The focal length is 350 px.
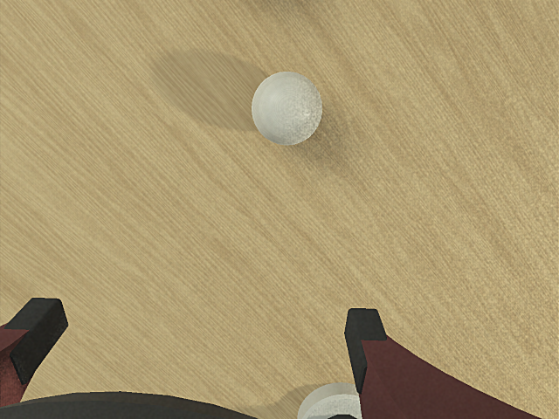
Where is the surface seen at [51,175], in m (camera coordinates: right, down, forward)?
(-0.202, -0.030, 0.308)

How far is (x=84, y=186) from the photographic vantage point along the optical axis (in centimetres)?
31.2

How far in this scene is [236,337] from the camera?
35.9 centimetres

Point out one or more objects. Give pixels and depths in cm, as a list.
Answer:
- ball [286, 108]: 25.2 cm

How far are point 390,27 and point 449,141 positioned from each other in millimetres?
115

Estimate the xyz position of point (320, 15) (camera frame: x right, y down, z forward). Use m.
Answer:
(0.035, -0.162, 0.290)

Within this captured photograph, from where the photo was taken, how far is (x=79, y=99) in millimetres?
294

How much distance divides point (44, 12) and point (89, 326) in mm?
281

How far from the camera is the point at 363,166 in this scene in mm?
323

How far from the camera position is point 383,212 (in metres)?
0.336

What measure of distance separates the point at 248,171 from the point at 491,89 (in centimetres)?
23.2

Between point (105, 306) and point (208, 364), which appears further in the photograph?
point (208, 364)

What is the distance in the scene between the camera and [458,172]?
0.331 meters

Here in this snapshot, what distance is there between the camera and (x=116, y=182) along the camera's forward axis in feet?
1.027

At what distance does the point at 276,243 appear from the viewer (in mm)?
337

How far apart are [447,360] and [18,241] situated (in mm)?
451

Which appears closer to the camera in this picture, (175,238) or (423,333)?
(175,238)
